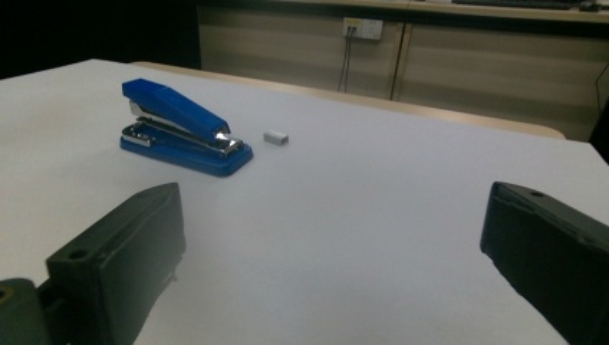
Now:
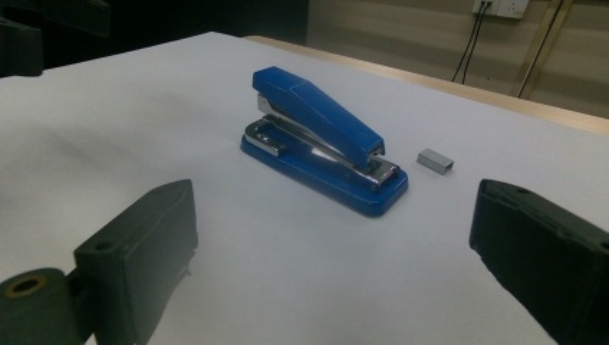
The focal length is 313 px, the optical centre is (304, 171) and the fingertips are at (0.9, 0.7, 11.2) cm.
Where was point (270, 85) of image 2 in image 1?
[137, 92]
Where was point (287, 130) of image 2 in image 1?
[158, 126]
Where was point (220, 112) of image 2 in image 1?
[101, 123]
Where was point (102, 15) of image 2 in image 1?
out of view
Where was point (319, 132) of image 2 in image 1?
[177, 122]
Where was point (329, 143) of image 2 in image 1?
[185, 128]
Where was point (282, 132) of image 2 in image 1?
[152, 128]
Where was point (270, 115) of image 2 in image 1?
[142, 117]
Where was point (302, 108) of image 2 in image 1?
[162, 105]
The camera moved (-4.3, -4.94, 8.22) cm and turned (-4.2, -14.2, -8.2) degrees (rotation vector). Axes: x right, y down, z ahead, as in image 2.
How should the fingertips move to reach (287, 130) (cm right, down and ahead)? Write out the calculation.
Same point in image 1: (158, 126)
Lens distortion: small
Without the rotation = (158, 126) rotated by (4.2, 14.2, 8.2) degrees = (251, 93)
Disparity in y = 93 - 130 = -37 px
Pixels from centre = 93 - 171 = -78 px
Depth = (focal length × move down - pixels from centre × move ahead) / disparity = (313 × (-4.94) - (-78) × 8.22) / (-37) = (-1546.22 - (-641.16)) / (-37) = -905.06 / (-37) = 24.5 cm
Right of the camera = (x - centre x) × depth / focal length = (287 - 304) × 24.5 / 313 = -1.3 cm
Down from the camera = (y - centre y) × depth / focal length = (130 - 171) × 24.5 / 313 = -3.2 cm
Offset = (right, down, depth) - fingertips = (-1.3, -3.2, 24.5) - (0.9, 0.7, 11.2) = (-2.2, -3.9, 13.3) cm
Would closing now pinch that exact spot? no
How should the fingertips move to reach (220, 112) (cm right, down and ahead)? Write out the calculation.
Same point in image 1: (101, 123)
Lens distortion: small
Without the rotation = (101, 123) rotated by (4.2, 14.2, 8.2) degrees = (204, 85)
Disparity in y = 85 - 112 = -27 px
Pixels from centre = 85 - 171 = -86 px
Depth = (focal length × move down - pixels from centre × move ahead) / disparity = (313 × (-4.94) - (-86) × 8.22) / (-27) = (-1546.22 - (-706.92)) / (-27) = -839.3 / (-27) = 31.1 cm
Right of the camera = (x - centre x) × depth / focal length = (220 - 304) × 31.1 / 313 = -8.3 cm
Down from the camera = (y - centre y) × depth / focal length = (112 - 171) × 31.1 / 313 = -5.9 cm
Offset = (right, down, depth) - fingertips = (-8.3, -5.9, 31.1) - (0.9, 0.7, 11.2) = (-9.2, -6.6, 19.9) cm
Would closing now pinch that exact spot? no
